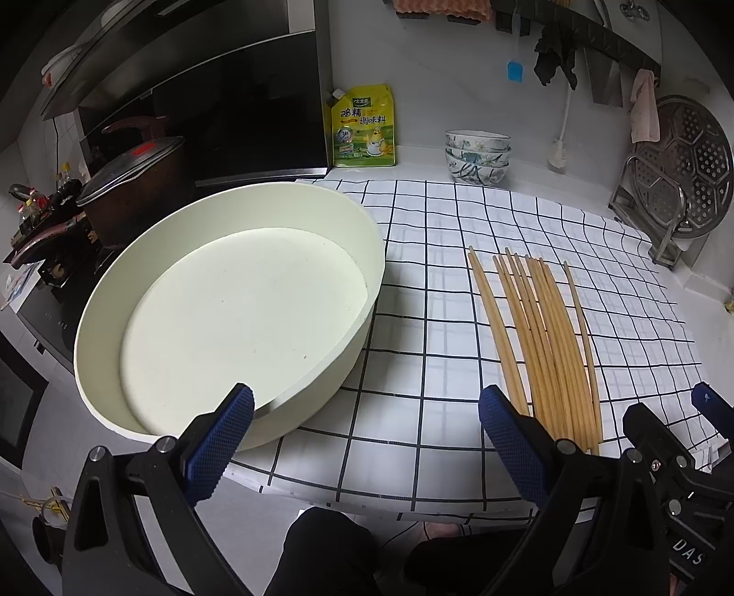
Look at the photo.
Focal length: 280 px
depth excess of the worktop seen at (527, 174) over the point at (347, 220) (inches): 8.9
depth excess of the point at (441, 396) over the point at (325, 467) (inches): 1.5
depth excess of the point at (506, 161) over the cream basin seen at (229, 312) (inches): 6.0
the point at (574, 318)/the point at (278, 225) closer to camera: point at (574, 318)
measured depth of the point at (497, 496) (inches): 5.6
